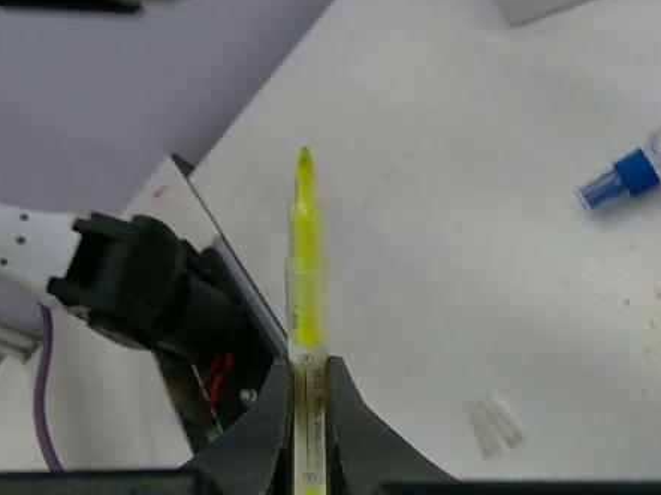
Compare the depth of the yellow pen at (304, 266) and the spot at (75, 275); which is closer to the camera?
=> The yellow pen at (304, 266) is the nearer one.
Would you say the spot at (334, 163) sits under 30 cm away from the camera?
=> No
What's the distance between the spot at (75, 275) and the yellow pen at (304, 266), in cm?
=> Roughly 32 cm in a straight line.
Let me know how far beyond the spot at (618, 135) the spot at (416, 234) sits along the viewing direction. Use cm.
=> Approximately 6 cm.
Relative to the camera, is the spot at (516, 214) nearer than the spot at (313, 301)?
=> No
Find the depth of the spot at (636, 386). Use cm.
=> The camera is 30 cm from the spot at (636, 386).
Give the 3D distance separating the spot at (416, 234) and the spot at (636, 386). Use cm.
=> Roughly 18 cm.
